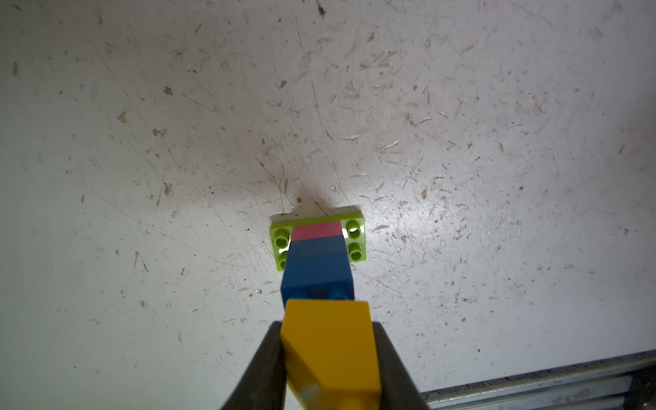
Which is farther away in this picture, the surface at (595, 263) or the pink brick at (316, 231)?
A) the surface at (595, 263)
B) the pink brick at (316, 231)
A
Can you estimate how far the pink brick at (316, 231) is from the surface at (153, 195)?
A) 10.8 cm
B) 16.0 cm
A
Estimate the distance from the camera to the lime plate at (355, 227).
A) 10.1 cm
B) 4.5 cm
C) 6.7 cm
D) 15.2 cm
D
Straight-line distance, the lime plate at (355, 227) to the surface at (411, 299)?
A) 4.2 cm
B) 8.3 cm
B
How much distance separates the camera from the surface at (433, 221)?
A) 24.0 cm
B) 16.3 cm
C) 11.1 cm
B
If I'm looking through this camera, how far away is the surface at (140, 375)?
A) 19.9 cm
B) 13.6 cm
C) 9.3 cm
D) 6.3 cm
A
